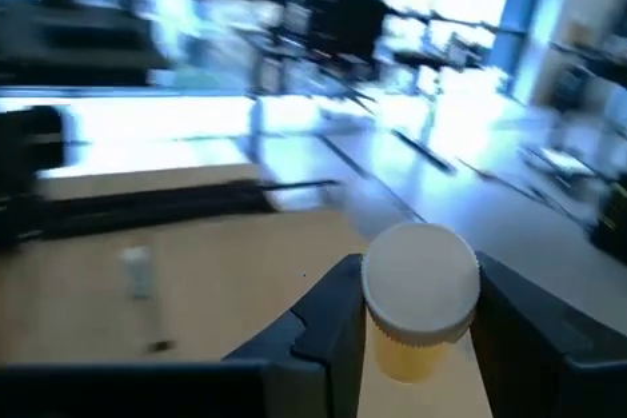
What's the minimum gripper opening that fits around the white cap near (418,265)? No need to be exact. Approx. 1 inch.
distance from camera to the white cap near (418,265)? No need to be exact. Approx. 4 inches.
